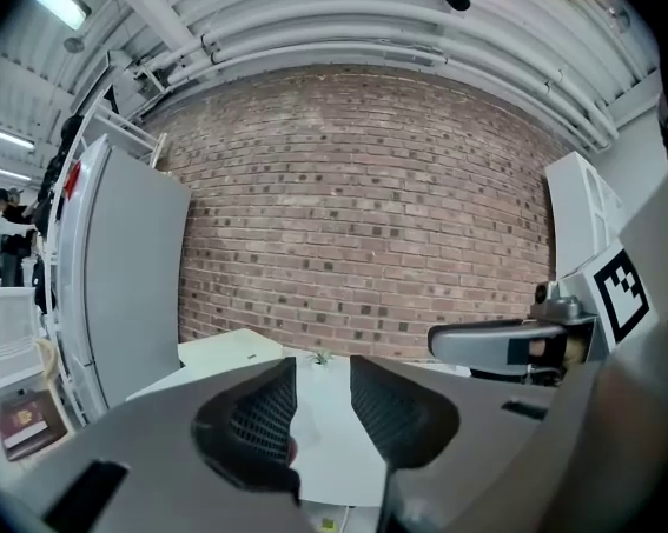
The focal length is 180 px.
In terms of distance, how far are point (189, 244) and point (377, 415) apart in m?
1.173

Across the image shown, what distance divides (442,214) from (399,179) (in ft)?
0.852

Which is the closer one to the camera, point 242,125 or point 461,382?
point 461,382

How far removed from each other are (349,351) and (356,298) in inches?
9.85

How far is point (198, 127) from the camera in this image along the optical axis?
2.899ft

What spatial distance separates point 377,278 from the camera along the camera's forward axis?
2.530 ft

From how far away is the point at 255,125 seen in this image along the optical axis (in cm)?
84.6

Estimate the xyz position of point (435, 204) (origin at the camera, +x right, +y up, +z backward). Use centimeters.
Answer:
(48.0, 29.6, -76.5)

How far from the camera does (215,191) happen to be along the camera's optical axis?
84.5 cm

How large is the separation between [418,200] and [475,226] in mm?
319

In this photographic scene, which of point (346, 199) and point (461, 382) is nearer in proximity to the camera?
point (461, 382)

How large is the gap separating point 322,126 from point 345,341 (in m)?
1.102

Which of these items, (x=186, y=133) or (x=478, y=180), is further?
(x=186, y=133)

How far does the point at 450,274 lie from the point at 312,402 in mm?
765

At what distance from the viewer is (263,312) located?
0.799 metres

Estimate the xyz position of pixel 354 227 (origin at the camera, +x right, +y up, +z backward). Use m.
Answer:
(0.090, 0.174, -0.786)

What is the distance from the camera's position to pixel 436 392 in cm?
4.4

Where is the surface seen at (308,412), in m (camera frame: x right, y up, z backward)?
(-0.065, -0.388, -0.387)

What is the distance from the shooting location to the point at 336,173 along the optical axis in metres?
0.800

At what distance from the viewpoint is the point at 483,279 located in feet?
2.416

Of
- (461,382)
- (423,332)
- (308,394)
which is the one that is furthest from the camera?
(423,332)

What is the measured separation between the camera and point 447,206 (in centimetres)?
76.0

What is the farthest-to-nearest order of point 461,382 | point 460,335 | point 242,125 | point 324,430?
point 242,125 → point 324,430 → point 460,335 → point 461,382
